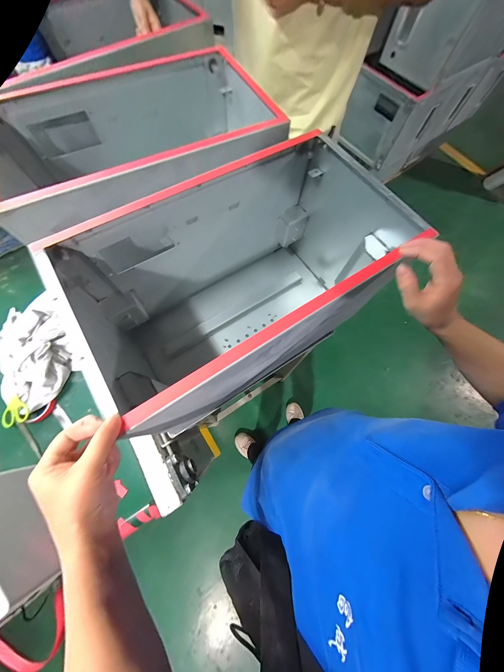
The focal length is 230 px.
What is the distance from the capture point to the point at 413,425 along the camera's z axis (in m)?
0.255

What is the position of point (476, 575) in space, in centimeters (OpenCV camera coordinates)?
(13.2, 14.1, 13.5)

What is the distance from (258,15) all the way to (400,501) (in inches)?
35.19

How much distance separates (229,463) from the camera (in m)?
1.173

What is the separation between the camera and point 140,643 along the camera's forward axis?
197 mm

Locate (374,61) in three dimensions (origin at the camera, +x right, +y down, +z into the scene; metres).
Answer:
(0.644, -1.442, 1.211)

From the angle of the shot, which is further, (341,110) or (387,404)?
(387,404)

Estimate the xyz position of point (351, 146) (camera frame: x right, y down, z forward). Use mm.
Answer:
(584, -1109, 1349)

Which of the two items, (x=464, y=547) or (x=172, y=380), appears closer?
(x=464, y=547)

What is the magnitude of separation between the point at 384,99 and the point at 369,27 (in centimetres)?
86.1

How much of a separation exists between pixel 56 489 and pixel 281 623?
23.5 cm

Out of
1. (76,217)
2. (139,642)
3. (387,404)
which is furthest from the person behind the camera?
(387,404)

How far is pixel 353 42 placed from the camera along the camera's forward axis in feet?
1.648

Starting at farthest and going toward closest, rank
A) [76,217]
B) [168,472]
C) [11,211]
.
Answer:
[168,472] → [76,217] → [11,211]

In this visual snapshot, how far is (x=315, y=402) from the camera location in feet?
4.423

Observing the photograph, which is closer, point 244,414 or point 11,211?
point 11,211

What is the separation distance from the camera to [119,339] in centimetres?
48.0

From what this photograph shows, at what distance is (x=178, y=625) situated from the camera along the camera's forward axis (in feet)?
3.073

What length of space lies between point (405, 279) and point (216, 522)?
132.4 centimetres

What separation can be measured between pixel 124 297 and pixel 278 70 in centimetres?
65.1

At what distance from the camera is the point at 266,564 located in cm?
26.6

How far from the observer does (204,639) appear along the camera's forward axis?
3.128 ft

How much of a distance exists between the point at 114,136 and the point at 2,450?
30.75 inches
